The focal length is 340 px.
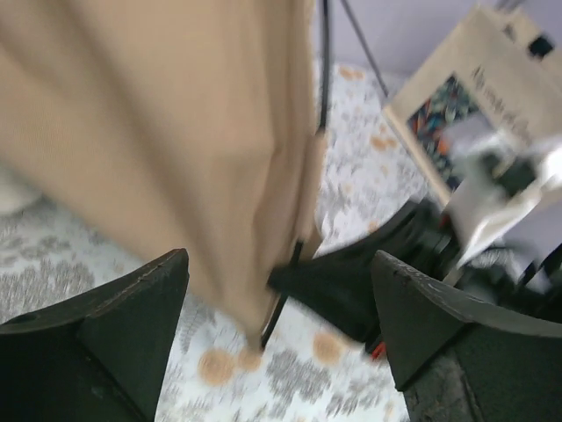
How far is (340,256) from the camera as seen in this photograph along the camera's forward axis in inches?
9.23

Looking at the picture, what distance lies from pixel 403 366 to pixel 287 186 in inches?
5.85

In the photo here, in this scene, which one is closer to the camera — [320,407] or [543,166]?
[543,166]

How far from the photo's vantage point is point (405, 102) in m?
0.727

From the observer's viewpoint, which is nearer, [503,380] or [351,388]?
[503,380]

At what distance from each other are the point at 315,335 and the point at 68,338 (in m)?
0.413

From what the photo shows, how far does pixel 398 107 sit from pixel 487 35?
21.2 cm

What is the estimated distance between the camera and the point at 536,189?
0.529 feet

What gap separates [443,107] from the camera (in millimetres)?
670

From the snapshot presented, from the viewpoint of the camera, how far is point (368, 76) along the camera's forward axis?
2.661 ft

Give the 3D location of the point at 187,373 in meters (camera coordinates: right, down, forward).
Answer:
(-0.104, 0.174, 0.372)

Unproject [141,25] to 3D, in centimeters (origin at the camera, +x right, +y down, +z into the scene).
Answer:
(-8.1, -10.9, 19.6)

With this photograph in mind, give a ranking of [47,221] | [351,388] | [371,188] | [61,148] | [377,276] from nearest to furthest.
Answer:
[377,276] → [61,148] → [47,221] → [351,388] → [371,188]

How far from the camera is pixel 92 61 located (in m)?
0.207

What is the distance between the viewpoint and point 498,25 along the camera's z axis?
548 mm

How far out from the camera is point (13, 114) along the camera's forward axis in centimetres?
21.0

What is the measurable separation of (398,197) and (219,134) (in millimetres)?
491

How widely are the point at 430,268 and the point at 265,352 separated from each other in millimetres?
283

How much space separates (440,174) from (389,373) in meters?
0.416

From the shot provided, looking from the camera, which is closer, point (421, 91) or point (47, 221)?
point (47, 221)

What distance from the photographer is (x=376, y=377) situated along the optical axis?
0.452m

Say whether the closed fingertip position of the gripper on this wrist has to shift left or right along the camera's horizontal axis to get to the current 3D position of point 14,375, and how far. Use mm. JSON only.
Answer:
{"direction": "left", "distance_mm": 42}

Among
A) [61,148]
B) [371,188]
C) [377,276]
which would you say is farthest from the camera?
[371,188]

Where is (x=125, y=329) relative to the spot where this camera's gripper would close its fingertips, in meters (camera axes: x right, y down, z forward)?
(-0.040, 0.012, -0.058)

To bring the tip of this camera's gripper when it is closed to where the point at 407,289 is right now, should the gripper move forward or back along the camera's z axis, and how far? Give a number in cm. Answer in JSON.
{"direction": "back", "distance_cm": 4.2}

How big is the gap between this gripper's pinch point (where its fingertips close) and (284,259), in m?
0.104

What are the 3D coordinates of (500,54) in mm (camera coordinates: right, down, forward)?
(361, -263, 559)
